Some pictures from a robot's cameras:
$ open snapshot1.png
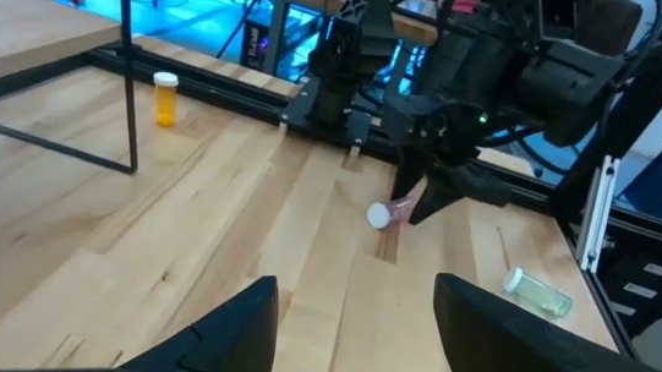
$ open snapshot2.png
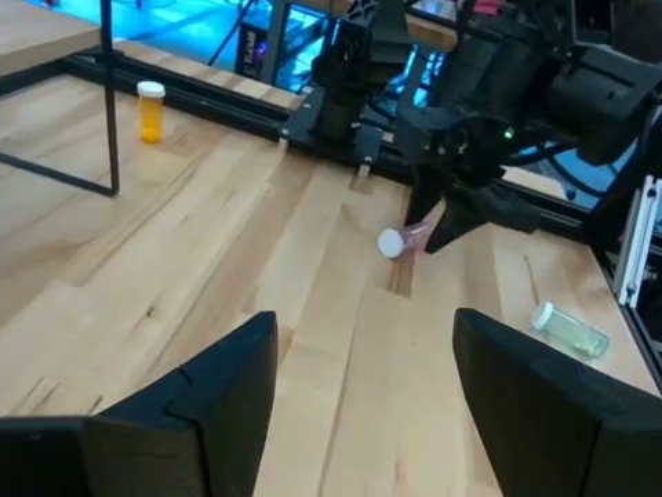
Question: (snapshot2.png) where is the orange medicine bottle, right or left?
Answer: left

